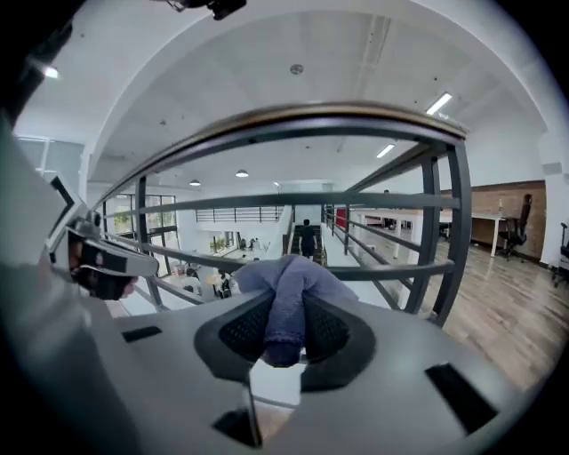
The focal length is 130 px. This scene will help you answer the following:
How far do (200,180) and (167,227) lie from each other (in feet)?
11.239

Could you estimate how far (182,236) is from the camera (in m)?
7.186

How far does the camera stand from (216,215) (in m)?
7.799

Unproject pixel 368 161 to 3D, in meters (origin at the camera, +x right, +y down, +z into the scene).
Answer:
(4.045, -3.083, 5.578)

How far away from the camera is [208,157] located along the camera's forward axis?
5.915 m

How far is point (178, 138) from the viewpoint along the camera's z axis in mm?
3746

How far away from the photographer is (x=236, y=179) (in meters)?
7.258

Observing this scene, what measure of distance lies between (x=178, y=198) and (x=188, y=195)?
85.3 cm

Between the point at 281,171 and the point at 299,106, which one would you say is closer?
the point at 299,106

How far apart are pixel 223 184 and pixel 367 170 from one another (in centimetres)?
802.5

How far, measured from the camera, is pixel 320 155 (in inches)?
241.44

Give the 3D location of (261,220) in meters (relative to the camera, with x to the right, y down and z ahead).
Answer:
(-1.279, -0.205, 7.239)

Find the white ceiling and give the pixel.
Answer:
[267, 53]

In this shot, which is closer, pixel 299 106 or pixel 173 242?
pixel 299 106

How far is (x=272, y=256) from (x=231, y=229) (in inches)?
194.76

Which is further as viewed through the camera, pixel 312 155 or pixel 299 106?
pixel 312 155

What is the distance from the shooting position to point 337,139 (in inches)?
187.24

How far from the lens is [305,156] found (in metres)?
6.229
